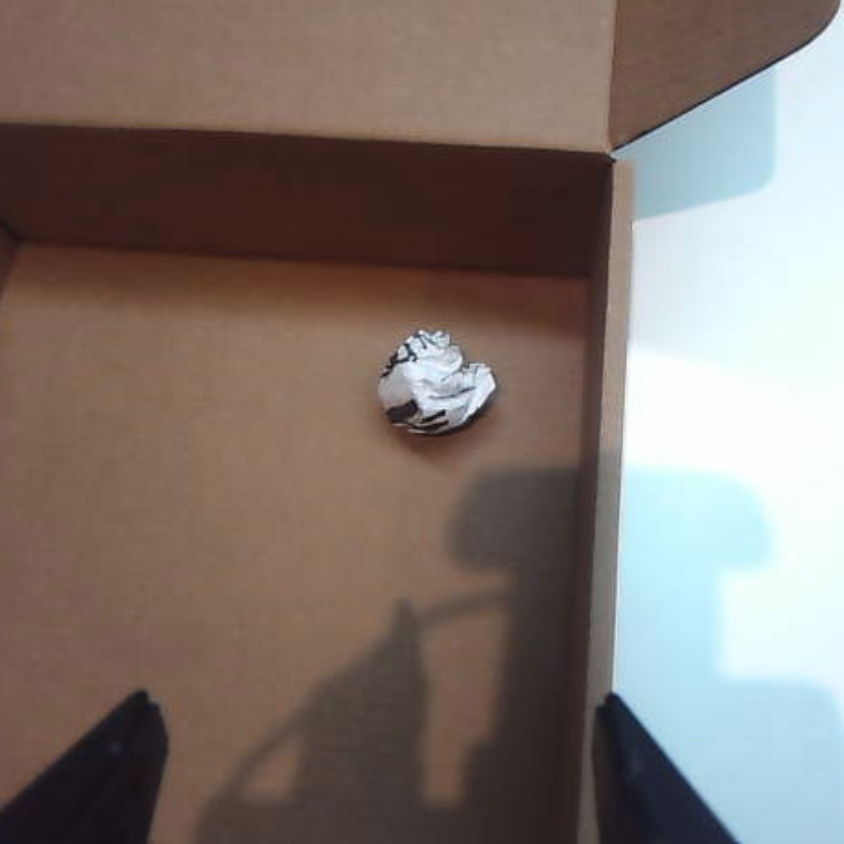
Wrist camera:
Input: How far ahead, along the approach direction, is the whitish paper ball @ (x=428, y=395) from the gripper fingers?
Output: Still 5 in.
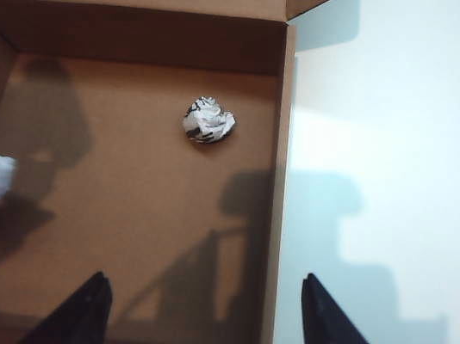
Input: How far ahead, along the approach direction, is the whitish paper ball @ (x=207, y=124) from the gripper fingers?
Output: Still 6 in.
